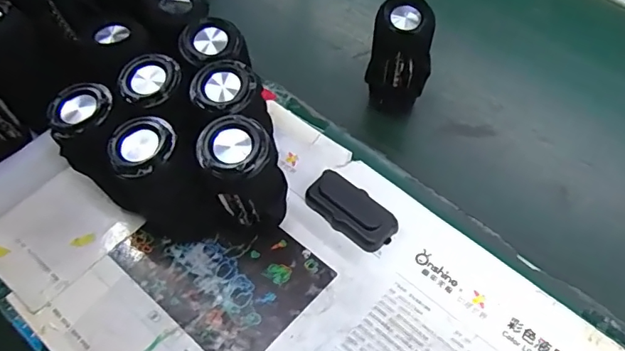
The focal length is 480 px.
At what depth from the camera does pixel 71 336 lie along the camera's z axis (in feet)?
1.58

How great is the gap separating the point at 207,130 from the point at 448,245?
28.2 cm

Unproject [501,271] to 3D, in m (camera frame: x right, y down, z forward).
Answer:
(0.203, 0.103, 0.493)

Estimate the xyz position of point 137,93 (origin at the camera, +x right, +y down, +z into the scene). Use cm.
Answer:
(-16.3, -7.6, 47.4)

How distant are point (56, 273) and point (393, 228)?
35.9 centimetres

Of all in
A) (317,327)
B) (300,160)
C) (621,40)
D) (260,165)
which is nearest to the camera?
(260,165)

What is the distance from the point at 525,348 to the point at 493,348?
0.105 feet

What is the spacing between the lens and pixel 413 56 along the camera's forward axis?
1.809 ft

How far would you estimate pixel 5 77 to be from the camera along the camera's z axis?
1.689 feet

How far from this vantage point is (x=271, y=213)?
0.53 metres

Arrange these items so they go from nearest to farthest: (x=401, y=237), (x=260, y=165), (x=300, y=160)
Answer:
(x=260, y=165)
(x=401, y=237)
(x=300, y=160)

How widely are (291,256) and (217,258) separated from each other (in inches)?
3.14

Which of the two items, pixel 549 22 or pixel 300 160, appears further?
pixel 549 22

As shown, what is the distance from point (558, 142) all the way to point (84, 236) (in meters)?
0.70

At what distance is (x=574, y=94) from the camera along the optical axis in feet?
2.46

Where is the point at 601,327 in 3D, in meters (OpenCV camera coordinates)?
(0.292, 0.154, 0.454)

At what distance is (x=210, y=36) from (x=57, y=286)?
30.2cm

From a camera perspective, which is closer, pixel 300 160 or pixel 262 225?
pixel 262 225

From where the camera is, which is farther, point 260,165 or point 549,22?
point 549,22

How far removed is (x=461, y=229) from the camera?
52.7cm

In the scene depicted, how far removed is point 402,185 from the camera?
1.836ft

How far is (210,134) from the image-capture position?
42.8 centimetres

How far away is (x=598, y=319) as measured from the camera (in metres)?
0.46
